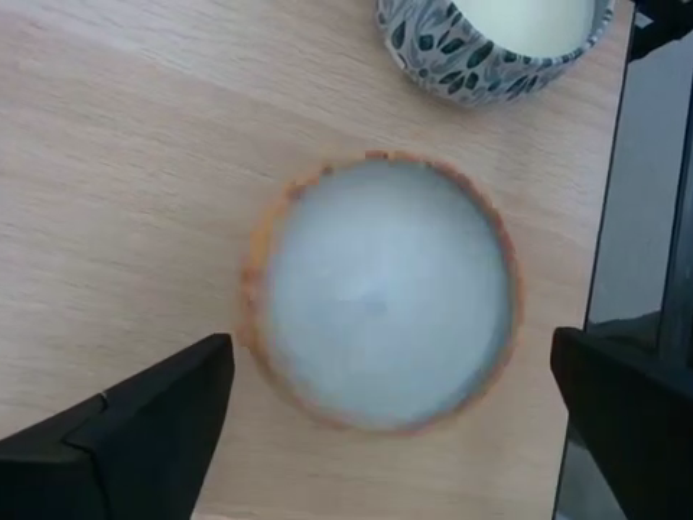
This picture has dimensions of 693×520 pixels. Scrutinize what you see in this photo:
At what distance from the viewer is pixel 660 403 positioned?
7.4 cm

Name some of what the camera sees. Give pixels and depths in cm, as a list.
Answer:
- round pale candle (377,295): 12.9 cm

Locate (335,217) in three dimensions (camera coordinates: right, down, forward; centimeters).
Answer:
(-0.3, -1.2, 12.9)

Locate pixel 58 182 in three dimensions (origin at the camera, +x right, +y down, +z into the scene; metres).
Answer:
(-0.069, -0.018, 0.111)

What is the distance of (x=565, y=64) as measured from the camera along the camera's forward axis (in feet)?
0.386

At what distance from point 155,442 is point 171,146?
75 millimetres

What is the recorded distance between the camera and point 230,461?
11.7cm

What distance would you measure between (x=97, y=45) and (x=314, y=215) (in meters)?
0.068

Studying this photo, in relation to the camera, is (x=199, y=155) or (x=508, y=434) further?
(x=508, y=434)

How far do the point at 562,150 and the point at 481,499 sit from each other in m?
0.115

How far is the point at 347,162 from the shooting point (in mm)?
132

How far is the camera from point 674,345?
0.122 meters

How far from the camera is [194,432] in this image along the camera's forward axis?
0.086 meters

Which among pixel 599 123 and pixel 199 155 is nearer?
pixel 199 155

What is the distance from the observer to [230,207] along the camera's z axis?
122 millimetres

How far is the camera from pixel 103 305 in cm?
11.2

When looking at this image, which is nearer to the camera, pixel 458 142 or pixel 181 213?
pixel 181 213

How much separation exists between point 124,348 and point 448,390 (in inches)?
3.47
